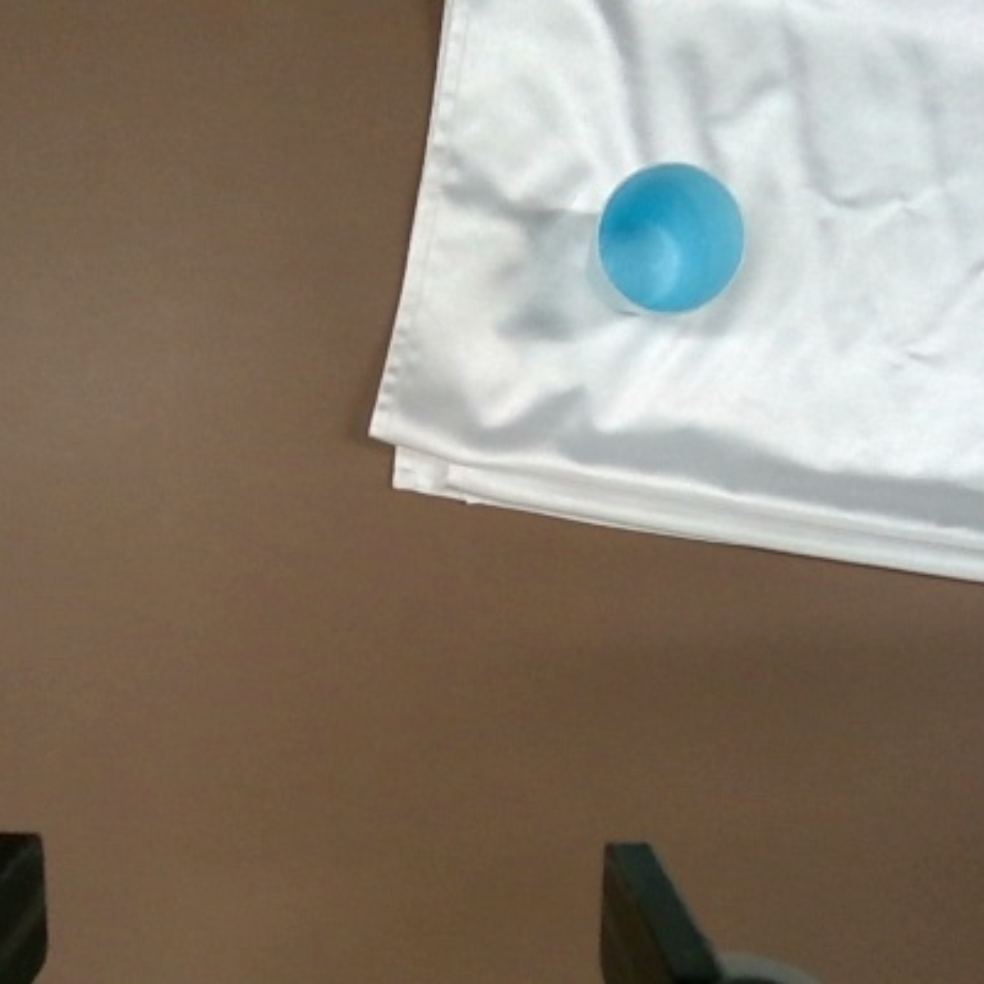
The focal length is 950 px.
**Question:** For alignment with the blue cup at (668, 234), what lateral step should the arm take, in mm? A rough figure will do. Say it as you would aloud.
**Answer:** One hundred sixty-four millimetres right

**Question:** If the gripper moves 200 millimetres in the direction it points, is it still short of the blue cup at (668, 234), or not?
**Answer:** Yes

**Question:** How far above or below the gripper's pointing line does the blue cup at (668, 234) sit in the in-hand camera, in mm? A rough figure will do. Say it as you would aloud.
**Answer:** One hundred eighty-nine millimetres up

